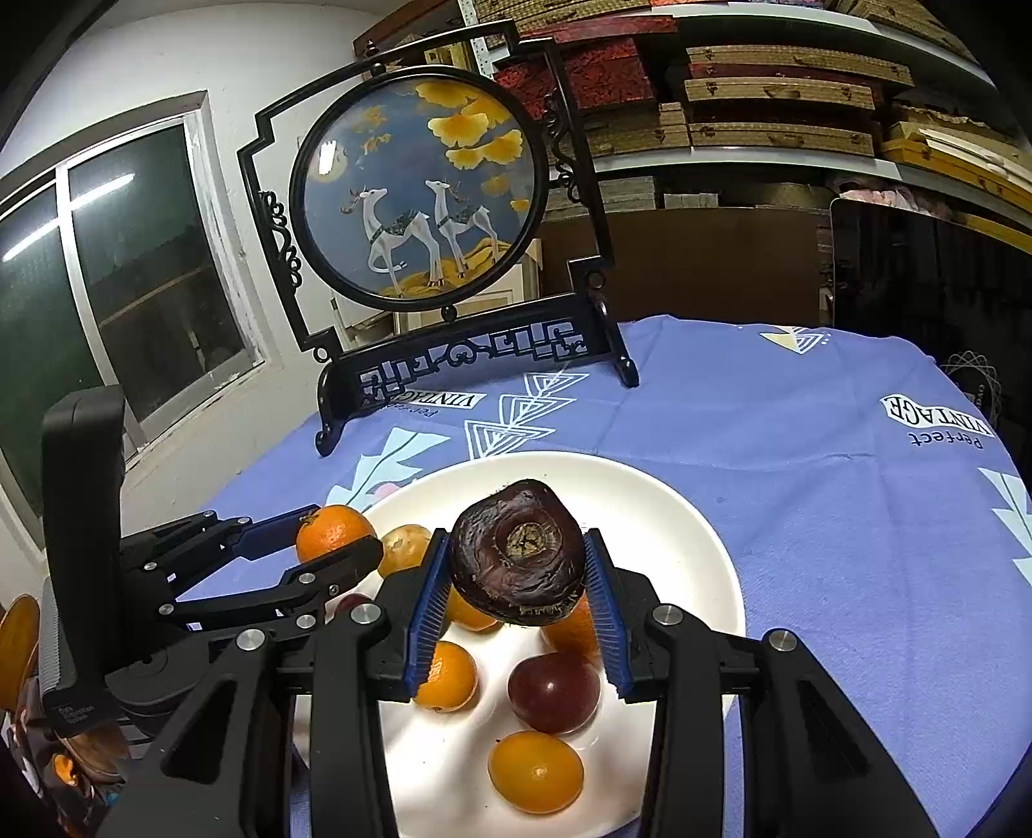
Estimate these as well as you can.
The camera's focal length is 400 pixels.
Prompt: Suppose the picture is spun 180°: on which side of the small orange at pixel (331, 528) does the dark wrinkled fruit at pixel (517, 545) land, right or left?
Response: Left.

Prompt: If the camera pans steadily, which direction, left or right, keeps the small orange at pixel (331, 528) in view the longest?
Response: Left.

